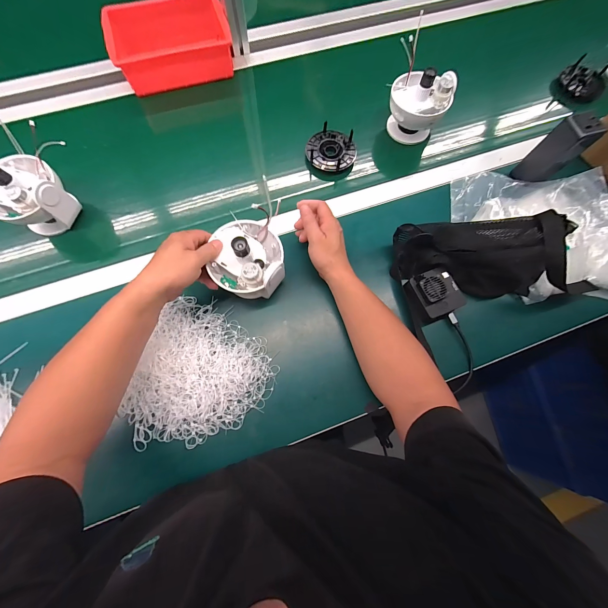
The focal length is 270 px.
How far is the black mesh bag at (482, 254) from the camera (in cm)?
45.9
